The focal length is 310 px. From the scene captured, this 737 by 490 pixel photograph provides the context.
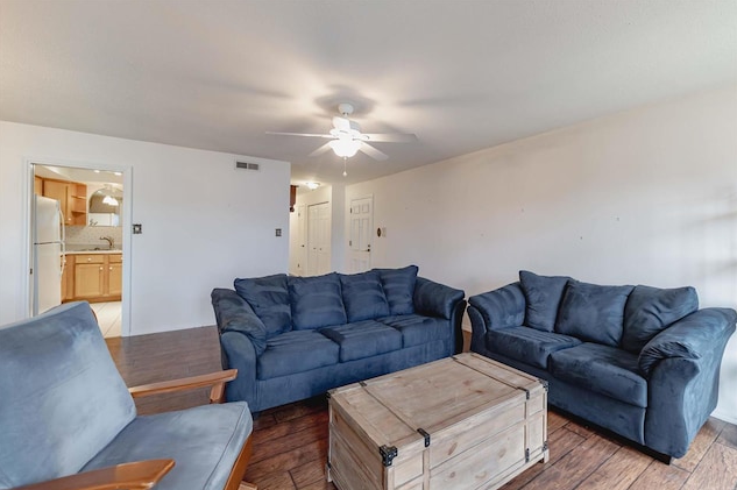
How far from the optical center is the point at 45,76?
2307 millimetres

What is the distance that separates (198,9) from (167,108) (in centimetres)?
160

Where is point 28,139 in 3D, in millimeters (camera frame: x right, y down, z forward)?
(-3708, -1156, 3365)

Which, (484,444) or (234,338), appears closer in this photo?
(484,444)

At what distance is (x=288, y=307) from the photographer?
2.79 meters

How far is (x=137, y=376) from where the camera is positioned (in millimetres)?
2803

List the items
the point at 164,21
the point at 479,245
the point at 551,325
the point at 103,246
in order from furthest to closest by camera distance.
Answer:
the point at 103,246 > the point at 479,245 > the point at 551,325 > the point at 164,21

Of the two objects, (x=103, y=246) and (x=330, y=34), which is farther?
(x=103, y=246)

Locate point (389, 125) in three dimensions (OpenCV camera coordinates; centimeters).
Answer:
(21, -123, 316)

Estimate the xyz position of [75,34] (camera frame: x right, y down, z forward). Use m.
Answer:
(-1.74, -1.25, 1.83)

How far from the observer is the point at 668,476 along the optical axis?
5.62 feet

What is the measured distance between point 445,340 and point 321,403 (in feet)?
4.29

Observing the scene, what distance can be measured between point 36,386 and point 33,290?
360cm

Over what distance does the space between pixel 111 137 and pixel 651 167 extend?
571 centimetres

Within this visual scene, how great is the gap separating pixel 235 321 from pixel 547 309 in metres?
2.70

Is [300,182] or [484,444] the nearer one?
[484,444]

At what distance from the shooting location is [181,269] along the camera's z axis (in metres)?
4.17

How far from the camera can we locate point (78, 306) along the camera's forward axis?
146 centimetres

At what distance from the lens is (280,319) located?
269 cm

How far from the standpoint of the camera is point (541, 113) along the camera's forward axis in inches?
114

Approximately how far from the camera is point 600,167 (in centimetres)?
301

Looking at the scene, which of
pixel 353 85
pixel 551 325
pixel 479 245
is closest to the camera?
pixel 353 85

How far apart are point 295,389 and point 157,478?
1428 millimetres
